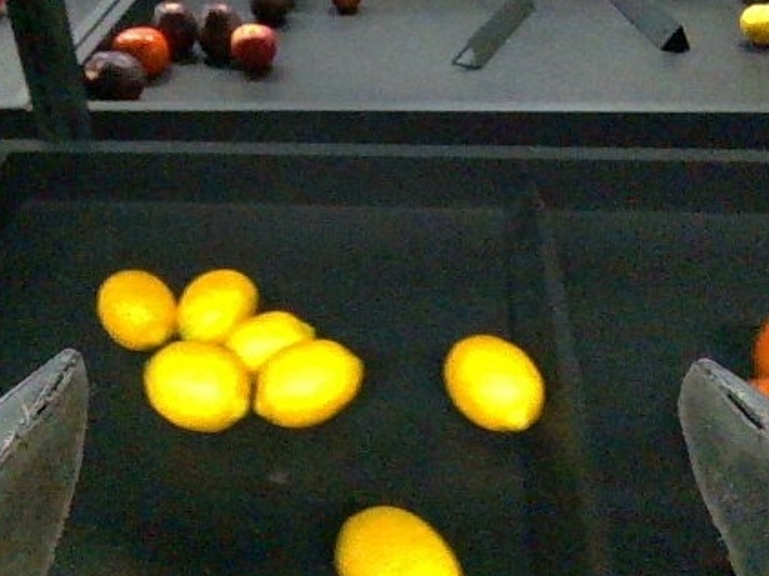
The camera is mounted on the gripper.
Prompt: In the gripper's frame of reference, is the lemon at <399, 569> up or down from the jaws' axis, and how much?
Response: down: 316 millimetres

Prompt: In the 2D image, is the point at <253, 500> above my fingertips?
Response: nope

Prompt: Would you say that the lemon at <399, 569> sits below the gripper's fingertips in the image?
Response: yep

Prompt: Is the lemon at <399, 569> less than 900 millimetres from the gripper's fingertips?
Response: yep

